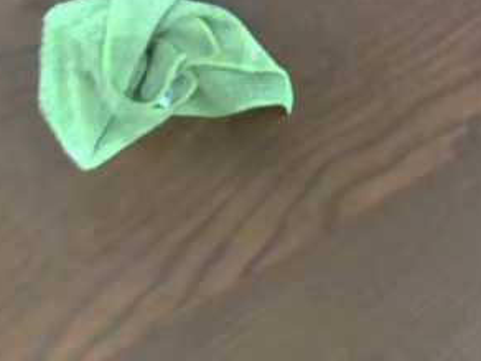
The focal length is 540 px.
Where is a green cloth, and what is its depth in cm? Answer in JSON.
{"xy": [154, 56], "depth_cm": 35.2}
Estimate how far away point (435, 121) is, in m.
0.39
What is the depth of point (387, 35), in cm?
41.3
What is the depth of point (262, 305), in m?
0.36
